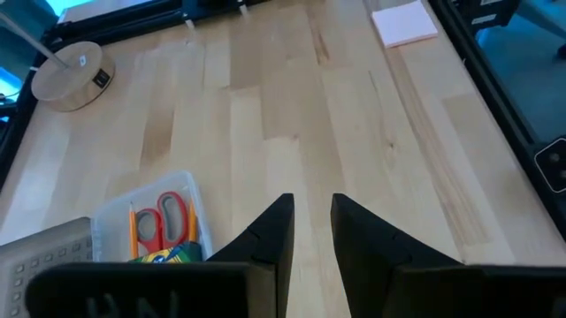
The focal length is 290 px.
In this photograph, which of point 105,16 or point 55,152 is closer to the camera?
point 55,152

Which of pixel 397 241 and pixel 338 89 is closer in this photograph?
pixel 397 241

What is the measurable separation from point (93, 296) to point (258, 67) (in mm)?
459

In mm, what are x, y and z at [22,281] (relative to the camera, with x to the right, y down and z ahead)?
(-329, 150, 355)

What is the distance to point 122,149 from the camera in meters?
0.44

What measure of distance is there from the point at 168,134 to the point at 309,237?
265 mm

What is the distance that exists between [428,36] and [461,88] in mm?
104

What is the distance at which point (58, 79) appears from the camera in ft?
1.66

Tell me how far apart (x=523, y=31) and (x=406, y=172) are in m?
1.55

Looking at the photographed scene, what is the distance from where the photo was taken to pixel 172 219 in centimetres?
35.8

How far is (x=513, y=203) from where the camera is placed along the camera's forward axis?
0.970 feet

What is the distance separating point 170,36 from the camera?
55.0 cm

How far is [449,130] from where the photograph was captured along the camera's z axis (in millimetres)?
347

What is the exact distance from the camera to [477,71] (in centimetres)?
37.5

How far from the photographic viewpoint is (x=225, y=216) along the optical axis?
352 mm

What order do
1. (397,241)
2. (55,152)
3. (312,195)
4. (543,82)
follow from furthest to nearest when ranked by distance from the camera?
(543,82) → (55,152) → (312,195) → (397,241)

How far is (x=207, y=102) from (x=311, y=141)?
0.605ft

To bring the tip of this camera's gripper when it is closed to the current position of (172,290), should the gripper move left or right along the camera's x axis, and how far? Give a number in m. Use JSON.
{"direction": "left", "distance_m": 0.024}

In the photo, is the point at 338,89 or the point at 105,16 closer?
the point at 338,89

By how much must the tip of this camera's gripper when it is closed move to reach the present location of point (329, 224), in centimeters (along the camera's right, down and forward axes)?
(3.9, 5.2, 21.3)

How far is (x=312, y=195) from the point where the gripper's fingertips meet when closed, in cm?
23.5

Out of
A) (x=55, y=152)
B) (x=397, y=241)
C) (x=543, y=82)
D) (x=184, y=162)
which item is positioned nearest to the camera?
(x=397, y=241)

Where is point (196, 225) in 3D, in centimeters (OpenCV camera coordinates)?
(-10.8, 7.8, 34.9)

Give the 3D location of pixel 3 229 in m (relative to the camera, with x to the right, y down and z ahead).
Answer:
(-0.407, 0.098, 0.411)

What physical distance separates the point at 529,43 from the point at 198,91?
5.203 feet

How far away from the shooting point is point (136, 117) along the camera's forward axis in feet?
1.53

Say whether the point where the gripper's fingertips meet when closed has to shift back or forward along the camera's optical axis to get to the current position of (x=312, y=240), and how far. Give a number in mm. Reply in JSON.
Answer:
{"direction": "forward", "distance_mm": 209}
